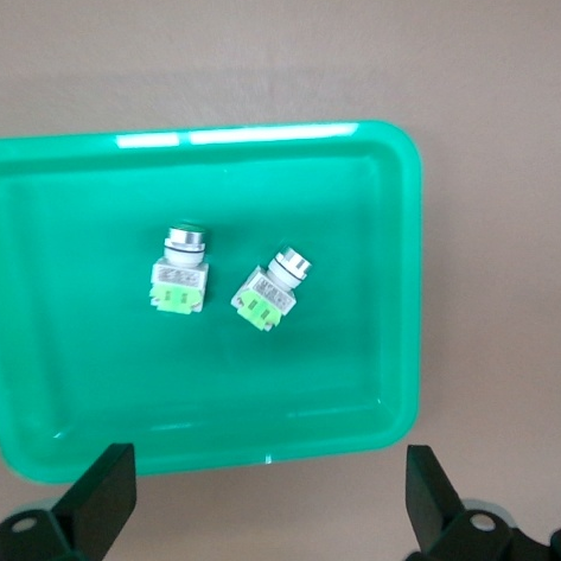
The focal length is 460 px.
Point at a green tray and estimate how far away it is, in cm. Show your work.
Location: (56, 222)
Edge pixels: (173, 130), (192, 469)
Span in pixels = √((192 - 173)² + (469 - 130)²) = 340 px
True span ≈ 26.3 cm
Depth = focal length × true span / span in pixels = 460 × 26.3 / 340 = 35.6 cm
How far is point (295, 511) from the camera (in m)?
0.430
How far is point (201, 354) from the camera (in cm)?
38.0
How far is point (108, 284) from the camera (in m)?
0.356
